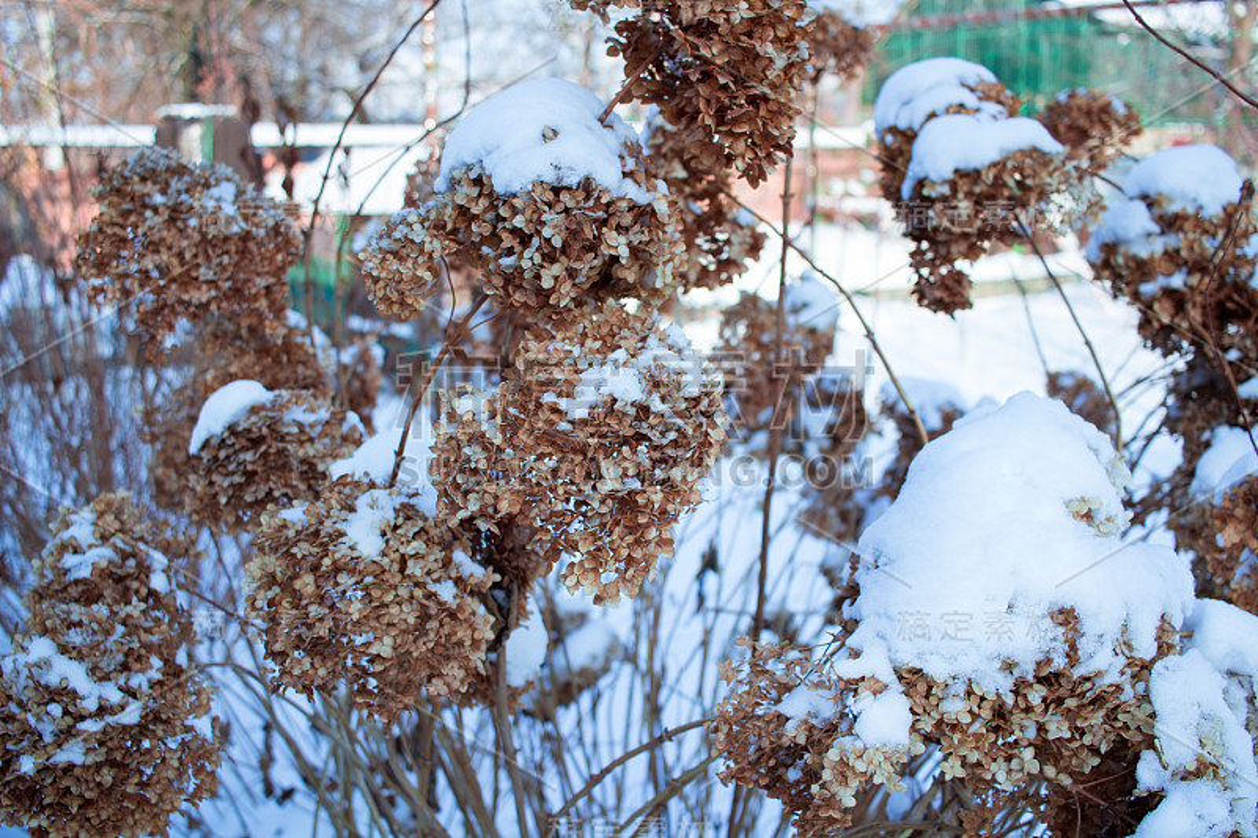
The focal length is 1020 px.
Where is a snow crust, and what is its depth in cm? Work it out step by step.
Position in the image: (1013, 551)
Edge pixels: (859, 582), (1167, 547)
Size in the image = sqrt((1167 - 859)^2 + (582 - 547)^2) = 310 px
True size ≈ 13.1 cm
Distance from the camera = focal length * true size / size in the image = 1020 * 13.1 / 310 = 43.1 cm
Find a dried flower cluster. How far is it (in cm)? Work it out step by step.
Position in the image: (950, 724)
Edge pixels: (717, 736), (1151, 720)
Size in the image = sqrt((1151 - 717)^2 + (736 - 720)^2) = 434 px
True size ≈ 17.8 cm
Distance from the camera = focal length * true size / size in the image = 1020 * 17.8 / 434 = 41.8 cm
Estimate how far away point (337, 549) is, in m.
0.446
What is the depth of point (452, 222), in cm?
44.6
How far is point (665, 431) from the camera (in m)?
0.402
